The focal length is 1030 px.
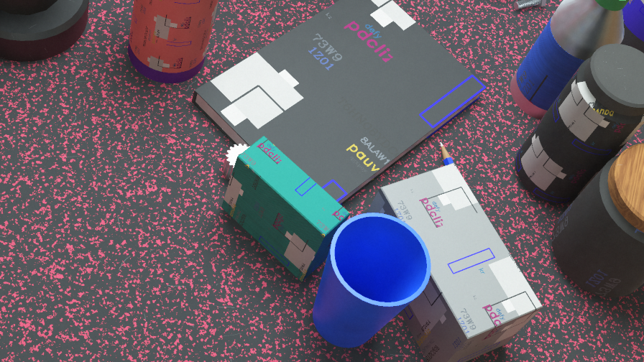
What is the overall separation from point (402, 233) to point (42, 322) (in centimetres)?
26.3

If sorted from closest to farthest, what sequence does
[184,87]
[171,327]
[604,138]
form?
[171,327]
[604,138]
[184,87]

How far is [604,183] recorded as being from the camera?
0.797 m

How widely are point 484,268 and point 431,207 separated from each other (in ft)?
0.198

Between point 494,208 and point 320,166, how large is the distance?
0.157 metres

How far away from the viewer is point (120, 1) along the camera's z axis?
0.902 meters

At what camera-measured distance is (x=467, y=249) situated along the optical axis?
76.5 cm

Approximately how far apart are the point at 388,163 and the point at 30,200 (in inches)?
11.35

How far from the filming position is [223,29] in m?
0.914

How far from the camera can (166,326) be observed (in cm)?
75.6

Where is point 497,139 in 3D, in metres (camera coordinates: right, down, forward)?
(0.156, -0.037, 0.922)

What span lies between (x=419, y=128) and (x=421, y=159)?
26 millimetres

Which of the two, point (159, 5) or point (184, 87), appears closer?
point (159, 5)

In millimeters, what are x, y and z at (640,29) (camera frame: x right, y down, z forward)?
(299, -142, 968)

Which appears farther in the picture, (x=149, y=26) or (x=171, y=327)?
(x=149, y=26)

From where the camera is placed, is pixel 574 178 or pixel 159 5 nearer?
pixel 159 5

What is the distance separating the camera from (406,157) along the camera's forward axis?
888 mm

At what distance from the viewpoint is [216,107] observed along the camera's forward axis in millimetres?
847

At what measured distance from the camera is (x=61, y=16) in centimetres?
83.5

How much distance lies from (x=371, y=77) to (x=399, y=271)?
0.215 m

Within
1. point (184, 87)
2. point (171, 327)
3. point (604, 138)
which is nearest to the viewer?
point (171, 327)

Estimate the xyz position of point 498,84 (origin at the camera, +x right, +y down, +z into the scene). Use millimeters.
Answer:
(164, -90, 957)

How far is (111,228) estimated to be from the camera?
78.6 cm
